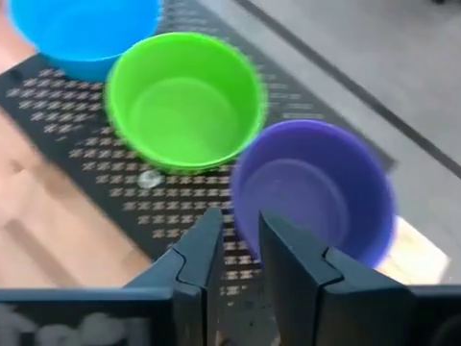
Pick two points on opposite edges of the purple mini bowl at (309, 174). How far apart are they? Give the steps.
Physical size ≈ 12.2 cm
Edge pixels: (230, 184), (393, 198)
Apparent size = √((393 − 230)² + (198 − 184)²) = 164 px
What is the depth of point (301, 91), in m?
0.324
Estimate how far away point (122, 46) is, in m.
0.299
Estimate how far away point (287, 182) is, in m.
0.263
